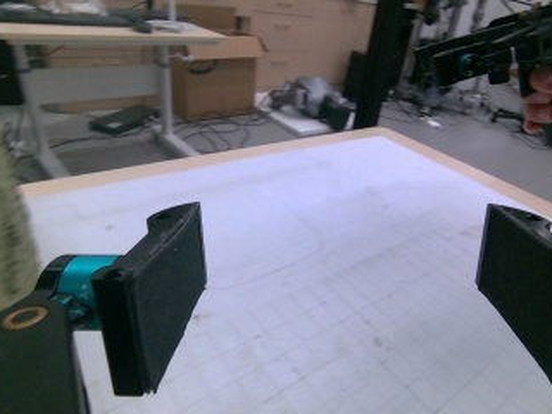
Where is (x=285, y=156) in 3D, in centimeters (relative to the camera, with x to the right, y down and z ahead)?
(1.6, -8.0, 58.8)

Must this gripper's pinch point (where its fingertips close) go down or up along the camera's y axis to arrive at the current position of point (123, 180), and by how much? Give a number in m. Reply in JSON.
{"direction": "up", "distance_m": 0.041}

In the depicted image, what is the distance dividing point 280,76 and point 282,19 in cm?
43.2

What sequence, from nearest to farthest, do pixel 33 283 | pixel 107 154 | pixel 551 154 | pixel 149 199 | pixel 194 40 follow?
pixel 33 283 → pixel 149 199 → pixel 194 40 → pixel 107 154 → pixel 551 154

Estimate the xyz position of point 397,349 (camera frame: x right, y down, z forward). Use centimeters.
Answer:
(9.7, 11.3, 29.0)

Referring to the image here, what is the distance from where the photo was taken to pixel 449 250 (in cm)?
40.9

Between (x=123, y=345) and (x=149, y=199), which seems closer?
(x=123, y=345)

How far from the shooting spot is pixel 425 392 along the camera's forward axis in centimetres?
25.9

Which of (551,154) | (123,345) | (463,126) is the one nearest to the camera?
(123,345)

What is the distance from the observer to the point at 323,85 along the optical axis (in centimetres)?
270.5

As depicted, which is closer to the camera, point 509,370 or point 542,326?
point 542,326

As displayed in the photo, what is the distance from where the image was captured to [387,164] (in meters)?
0.602

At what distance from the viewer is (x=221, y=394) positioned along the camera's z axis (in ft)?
0.822

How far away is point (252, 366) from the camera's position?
0.270m

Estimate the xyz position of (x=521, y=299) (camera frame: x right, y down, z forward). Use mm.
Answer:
(56, 21, 80)

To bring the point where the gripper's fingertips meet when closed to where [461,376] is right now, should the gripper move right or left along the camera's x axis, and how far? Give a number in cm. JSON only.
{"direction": "right", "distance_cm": 12.2}

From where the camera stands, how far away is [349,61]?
10.673 ft

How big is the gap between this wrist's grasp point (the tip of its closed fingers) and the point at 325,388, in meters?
0.188

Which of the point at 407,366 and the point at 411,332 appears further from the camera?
the point at 411,332

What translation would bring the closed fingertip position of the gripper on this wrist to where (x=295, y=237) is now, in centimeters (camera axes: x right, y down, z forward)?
(0.4, 2.5, 29.7)

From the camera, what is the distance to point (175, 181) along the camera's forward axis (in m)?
0.490

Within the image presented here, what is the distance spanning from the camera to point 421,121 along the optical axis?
3.076 m

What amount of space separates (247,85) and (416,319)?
2531mm

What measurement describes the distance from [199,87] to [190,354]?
2381 mm

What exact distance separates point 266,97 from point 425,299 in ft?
9.079

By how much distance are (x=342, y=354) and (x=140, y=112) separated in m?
2.386

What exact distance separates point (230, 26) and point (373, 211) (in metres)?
2.436
